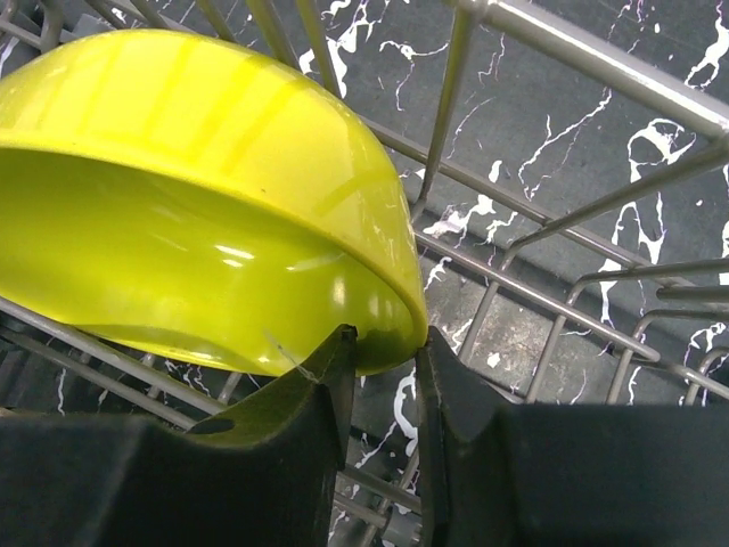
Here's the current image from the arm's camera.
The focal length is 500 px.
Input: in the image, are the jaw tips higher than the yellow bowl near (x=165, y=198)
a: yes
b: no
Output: b
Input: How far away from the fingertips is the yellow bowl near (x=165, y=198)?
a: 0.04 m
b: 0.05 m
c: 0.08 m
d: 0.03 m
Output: c
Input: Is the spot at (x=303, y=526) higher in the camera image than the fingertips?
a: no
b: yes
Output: a
